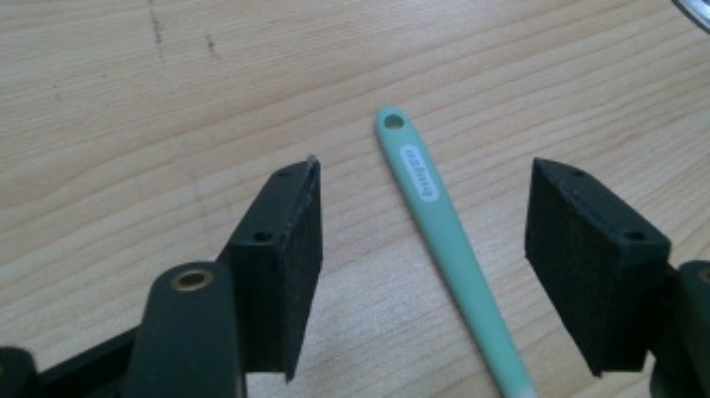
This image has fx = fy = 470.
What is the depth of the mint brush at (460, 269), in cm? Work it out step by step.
True size: about 1.2 cm
Endpoints: (442, 278), (476, 262)
Apparent size = sqrt((476 - 442)^2 + (278 - 262)^2) = 38 px
Depth = focal length * true size / apparent size = 470 * 1.2 / 38 = 14.8 cm
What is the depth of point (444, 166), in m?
0.18
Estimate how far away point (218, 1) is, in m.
0.21
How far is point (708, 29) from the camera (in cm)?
22.0
